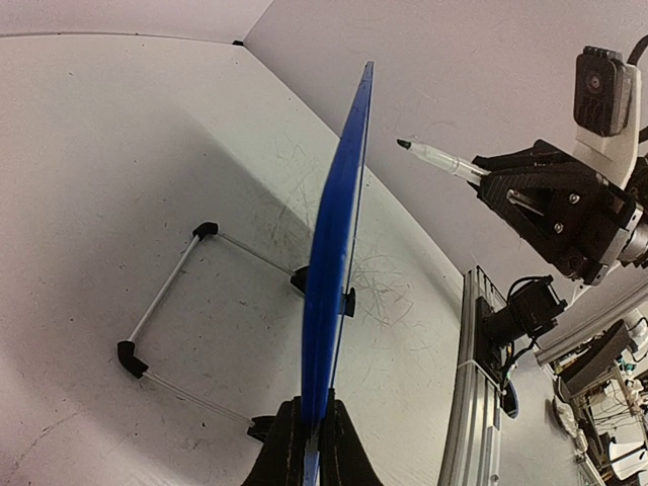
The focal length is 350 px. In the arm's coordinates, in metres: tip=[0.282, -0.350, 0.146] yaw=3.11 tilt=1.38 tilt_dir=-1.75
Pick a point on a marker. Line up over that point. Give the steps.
Marker: pixel (456, 166)
Going straight down, the gripper lands at: (170, 464)
Gap right in the image ≈ 0.047 m
Gap up in the image ≈ 0.118 m
Image right, in the arm's axes = (cos(yaw), sin(yaw)) = (cos(3.11), sin(3.11)) = (-1.000, 0.032)
Image up, in the arm's axes = (-sin(yaw), cos(yaw)) = (-0.032, -1.000)
Move = gap right · image right + gap up · image up = 0.047 · (-1.000, 0.032) + 0.118 · (-0.032, -1.000) = (-0.051, -0.116) m
Target = tip + move = (0.282, -0.350) + (-0.051, -0.116) = (0.231, -0.466) m
Distance to move = √((-0.051)² + (-0.116)²) = 0.127 m
Lined up before the move (within 0.02 m)? 0.127 ≥ 0.02, so no
